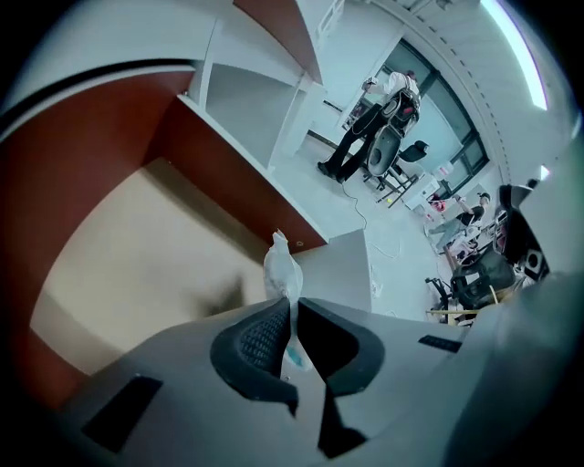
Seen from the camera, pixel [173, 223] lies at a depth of 0.16 meters.
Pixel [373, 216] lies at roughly 1.51 meters from the camera.
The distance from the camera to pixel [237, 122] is 0.54 meters.
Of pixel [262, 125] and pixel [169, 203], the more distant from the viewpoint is pixel [262, 125].
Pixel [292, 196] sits 1.11 meters from the camera.
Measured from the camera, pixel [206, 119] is 0.11 meters away.
